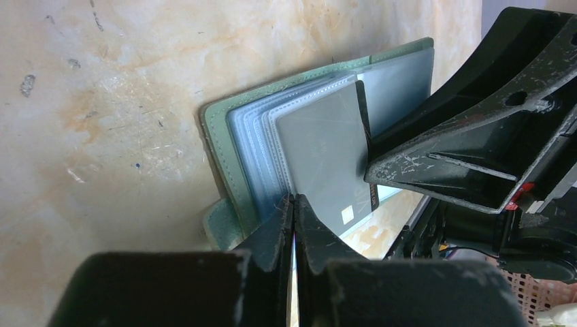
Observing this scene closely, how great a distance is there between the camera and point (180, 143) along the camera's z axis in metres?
0.113

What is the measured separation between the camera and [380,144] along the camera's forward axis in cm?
17.2

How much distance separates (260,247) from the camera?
3.21 inches

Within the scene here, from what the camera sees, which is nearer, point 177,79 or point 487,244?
point 177,79

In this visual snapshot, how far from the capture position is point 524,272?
28.6 cm

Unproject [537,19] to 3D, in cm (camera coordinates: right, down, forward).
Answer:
(12.6, -7.4, 15.0)

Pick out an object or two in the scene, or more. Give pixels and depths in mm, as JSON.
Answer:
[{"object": "table", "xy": [102, 102], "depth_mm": 92}, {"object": "holder", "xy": [218, 136], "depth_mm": 118}]

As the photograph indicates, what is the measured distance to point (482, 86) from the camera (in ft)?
0.533

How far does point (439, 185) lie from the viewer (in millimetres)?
171

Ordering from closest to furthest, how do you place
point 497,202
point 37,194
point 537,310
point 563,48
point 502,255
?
point 37,194 → point 563,48 → point 497,202 → point 502,255 → point 537,310

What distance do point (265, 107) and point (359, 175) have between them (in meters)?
0.075

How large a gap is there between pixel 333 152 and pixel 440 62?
0.795 feet

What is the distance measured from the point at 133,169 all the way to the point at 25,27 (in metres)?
0.048

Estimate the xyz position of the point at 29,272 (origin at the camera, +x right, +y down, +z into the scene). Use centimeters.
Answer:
(-7.6, 3.1, 8.4)

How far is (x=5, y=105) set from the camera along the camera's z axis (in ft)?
0.251

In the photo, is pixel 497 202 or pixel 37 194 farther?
pixel 497 202

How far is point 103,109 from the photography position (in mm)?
93

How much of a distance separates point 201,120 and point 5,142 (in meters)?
0.058
